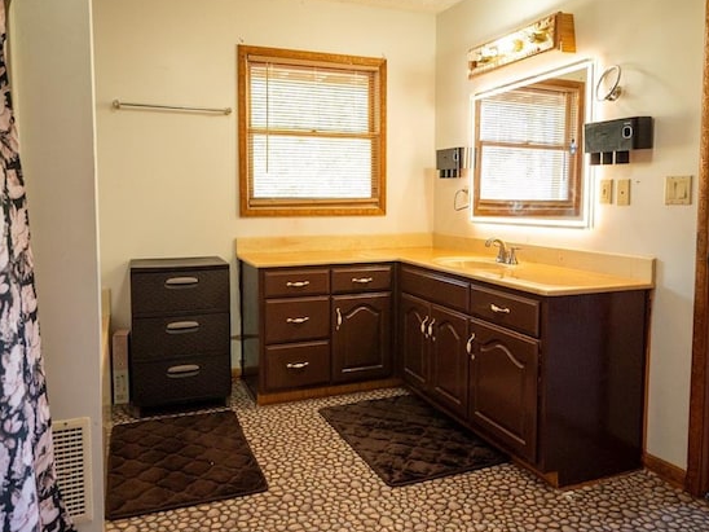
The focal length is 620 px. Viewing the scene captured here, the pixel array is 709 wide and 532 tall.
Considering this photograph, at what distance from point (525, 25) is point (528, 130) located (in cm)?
54

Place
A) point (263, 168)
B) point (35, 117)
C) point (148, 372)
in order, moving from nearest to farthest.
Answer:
point (35, 117)
point (148, 372)
point (263, 168)

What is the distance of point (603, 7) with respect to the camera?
2.76 meters

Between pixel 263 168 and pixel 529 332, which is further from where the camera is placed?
pixel 263 168

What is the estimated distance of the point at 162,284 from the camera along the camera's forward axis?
10.5ft

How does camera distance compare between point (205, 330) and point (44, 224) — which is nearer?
point (44, 224)

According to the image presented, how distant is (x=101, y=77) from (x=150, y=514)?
7.78ft

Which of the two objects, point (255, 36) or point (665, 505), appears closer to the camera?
point (665, 505)

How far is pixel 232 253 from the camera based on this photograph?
3.79m

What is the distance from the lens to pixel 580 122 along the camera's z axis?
291 centimetres

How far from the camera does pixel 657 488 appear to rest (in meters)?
2.47

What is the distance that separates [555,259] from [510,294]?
660 millimetres

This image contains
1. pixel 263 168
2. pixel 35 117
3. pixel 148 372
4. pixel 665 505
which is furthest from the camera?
pixel 263 168

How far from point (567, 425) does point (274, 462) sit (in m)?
1.23

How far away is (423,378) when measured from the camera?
10.9 ft

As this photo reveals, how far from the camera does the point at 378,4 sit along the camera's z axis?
391cm

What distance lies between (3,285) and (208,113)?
7.67ft

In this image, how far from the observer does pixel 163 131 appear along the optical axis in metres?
3.56

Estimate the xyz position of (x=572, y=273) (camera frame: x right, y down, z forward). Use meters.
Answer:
(0.99, 0.04, 2.82)

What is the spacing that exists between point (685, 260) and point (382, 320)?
1662mm

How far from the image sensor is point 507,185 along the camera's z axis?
3488 mm

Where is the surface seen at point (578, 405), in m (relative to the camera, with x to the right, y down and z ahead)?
(0.89, 0.55, 2.46)

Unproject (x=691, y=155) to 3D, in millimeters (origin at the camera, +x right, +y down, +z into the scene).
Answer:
(1286, -420, 2372)
